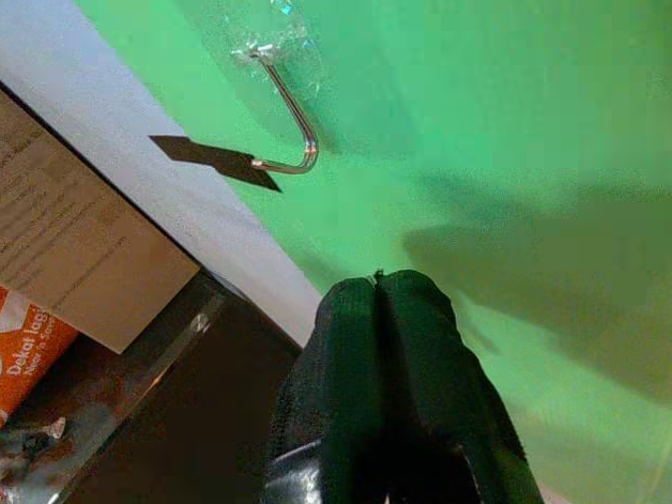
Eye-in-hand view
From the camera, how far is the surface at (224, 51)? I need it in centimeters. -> It's about 10.0 centimeters away.
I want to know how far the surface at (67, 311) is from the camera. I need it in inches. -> 20.7 inches, roughly.
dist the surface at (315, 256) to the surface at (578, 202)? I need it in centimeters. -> Straight line: 12.3 centimeters.
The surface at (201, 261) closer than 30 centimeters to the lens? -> No.
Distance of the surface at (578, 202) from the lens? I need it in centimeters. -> Roughly 6.7 centimeters from the viewpoint.
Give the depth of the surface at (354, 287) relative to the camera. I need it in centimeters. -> The depth is 9.1 centimeters.
